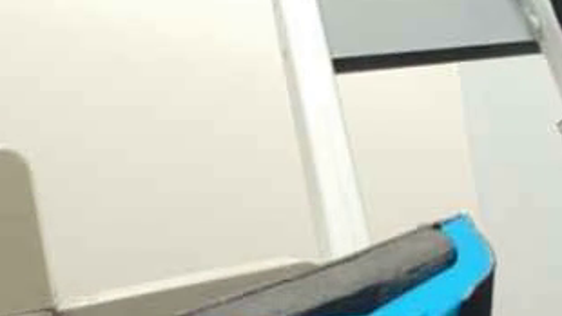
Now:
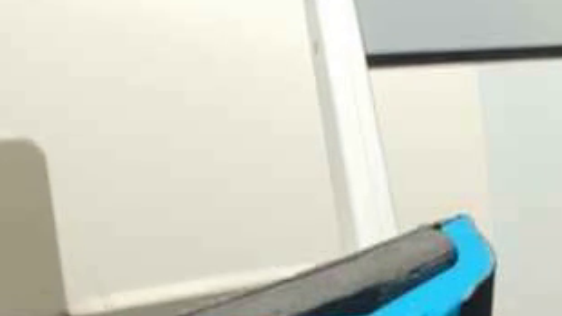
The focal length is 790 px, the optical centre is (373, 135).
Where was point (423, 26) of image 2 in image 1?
[385, 30]
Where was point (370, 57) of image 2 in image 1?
[336, 62]
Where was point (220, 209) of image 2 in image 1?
[219, 220]
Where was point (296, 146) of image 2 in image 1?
[291, 155]
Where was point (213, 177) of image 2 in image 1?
[211, 189]
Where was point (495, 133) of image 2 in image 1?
[479, 132]
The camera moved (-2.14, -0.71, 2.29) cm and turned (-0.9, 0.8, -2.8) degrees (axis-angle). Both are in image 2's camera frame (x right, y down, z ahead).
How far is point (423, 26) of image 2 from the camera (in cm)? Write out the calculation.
In image 1: (385, 30)
Lens distortion: small
Corrected for the turn = (385, 30) rotated by (0.9, -0.8, 2.8) degrees = (379, 18)
Parallax in x = 379 - 423 = -44 px
Pixels from centre = 379 - 373 = 6 px
Depth = (focal length * move right - pixels from centre * move ahead) / parallax = (790 * (-2.14) - 6 * 2.29) / (-44) = (-1690.6 - 13.74) / (-44) = -1704.34 / (-44) = 38.7 cm
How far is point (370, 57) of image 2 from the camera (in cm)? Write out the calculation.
In image 1: (336, 62)
Lens distortion: small
Corrected for the turn = (336, 62) rotated by (0.9, -0.8, 2.8) degrees = (329, 47)
Parallax in x = 329 - 370 = -41 px
Pixels from centre = 329 - 373 = -44 px
Depth = (focal length * move right - pixels from centre * move ahead) / parallax = (790 * (-2.14) - (-44) * 2.29) / (-41) = (-1690.6 - (-100.76)) / (-41) = -1589.84 / (-41) = 38.8 cm
